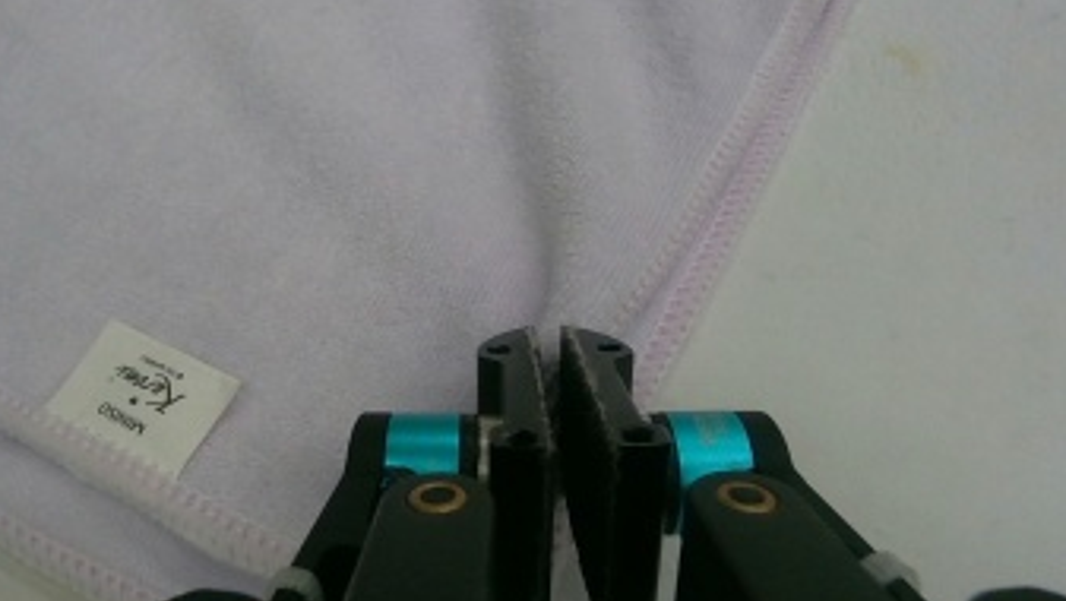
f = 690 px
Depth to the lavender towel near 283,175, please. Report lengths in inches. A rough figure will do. Approx. 6 inches
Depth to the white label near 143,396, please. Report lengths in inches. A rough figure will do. Approx. 5 inches
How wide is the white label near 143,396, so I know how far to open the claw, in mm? Approx. 20 millimeters
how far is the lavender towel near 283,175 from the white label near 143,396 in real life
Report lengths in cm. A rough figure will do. Approx. 5 centimeters
